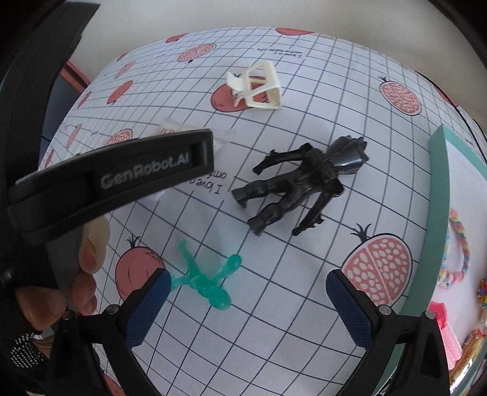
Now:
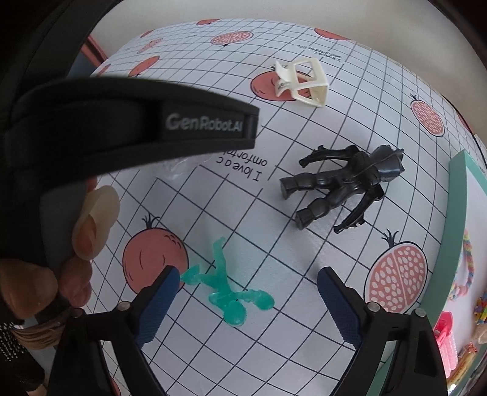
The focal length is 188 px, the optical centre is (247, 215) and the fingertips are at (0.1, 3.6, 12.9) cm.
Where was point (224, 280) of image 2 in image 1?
[198, 289]
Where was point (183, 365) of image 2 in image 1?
[176, 369]
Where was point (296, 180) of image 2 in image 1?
[246, 189]
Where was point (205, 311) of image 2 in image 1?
[186, 317]
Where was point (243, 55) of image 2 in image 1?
[206, 69]
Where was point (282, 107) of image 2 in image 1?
[240, 116]
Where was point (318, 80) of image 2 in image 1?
[268, 84]
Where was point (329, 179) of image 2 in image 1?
[281, 183]
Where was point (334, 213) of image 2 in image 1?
[294, 215]
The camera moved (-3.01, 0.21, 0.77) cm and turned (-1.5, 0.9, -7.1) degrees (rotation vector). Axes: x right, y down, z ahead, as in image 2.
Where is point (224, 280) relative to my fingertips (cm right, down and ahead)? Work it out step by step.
Same point in image 1: (198, 289)
Lens distortion: too large to triangulate
Depth ≈ 12.6 cm
Right of the camera ≈ -1.6 cm
Down from the camera ≈ 4.6 cm
Offset = (right, down, depth) - fingertips = (-1.6, 4.6, 12.6) - (0.1, 3.6, 12.9) = (-1.7, 1.0, -0.3) cm
Between the fingers? yes
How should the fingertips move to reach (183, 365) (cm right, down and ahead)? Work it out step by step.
Same point in image 1: (176, 369)
Lens distortion: too large to triangulate
Depth ≈ 11.3 cm
Right of the camera ≈ -5.3 cm
Down from the camera ≈ 12.6 cm
Offset = (right, down, depth) - fingertips = (-5.3, 12.6, 11.3) - (0.1, 3.6, 12.9) = (-5.4, 9.0, -1.6) cm
Between the fingers? no
